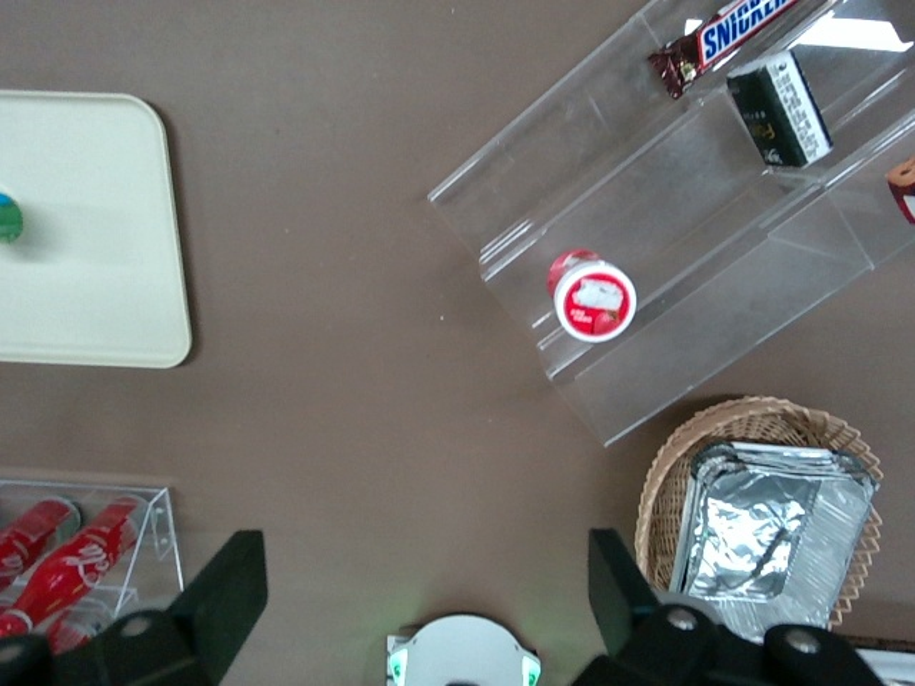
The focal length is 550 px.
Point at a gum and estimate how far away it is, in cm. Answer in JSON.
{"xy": [7, 219], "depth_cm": 52.9}
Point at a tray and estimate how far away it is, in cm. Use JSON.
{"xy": [100, 229], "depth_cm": 54.6}
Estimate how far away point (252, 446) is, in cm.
62.0
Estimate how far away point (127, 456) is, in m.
0.630
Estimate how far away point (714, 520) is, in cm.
55.0
